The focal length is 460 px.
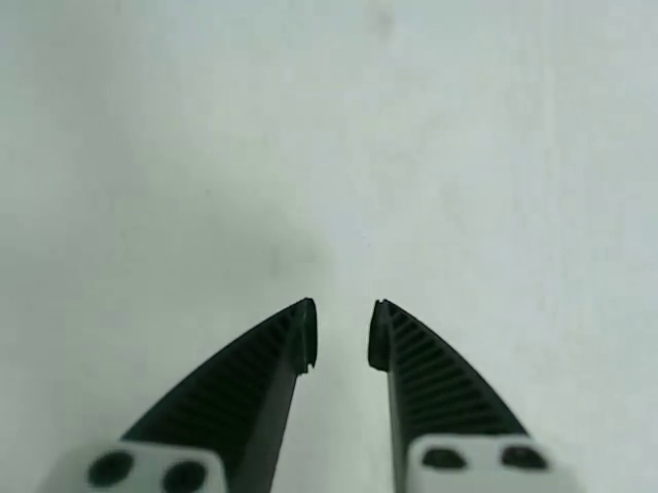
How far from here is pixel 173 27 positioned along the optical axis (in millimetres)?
181

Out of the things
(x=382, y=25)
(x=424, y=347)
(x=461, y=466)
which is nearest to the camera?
(x=461, y=466)

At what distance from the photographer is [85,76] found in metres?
0.184

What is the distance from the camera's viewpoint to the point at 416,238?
0.182m

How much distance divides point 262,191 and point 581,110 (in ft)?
0.408

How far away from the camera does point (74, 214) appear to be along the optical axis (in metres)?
0.189

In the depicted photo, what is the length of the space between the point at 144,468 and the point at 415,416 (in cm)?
4.9

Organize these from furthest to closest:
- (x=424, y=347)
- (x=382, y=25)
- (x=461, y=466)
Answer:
1. (x=382, y=25)
2. (x=424, y=347)
3. (x=461, y=466)

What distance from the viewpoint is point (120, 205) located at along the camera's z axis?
0.617 ft

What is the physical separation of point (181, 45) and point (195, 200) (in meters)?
0.060

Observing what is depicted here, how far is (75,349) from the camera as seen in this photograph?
194 mm

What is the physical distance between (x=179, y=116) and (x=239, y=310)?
0.265ft

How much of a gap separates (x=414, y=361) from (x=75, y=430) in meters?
0.163

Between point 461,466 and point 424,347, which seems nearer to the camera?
point 461,466

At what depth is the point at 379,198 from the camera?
0.594ft

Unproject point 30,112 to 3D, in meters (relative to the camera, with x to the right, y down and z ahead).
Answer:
(-0.123, -0.053, 0.184)

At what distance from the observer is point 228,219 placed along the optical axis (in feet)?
0.609

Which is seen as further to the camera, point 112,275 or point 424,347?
point 112,275

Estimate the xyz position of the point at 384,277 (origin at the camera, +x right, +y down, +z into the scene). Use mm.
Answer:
(17, 12, 184)

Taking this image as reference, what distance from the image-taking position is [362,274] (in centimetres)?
18.4

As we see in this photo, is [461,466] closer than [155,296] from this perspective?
Yes

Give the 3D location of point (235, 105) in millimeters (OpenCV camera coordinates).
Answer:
(-40, -55, 181)

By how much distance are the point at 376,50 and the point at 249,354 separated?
125 mm
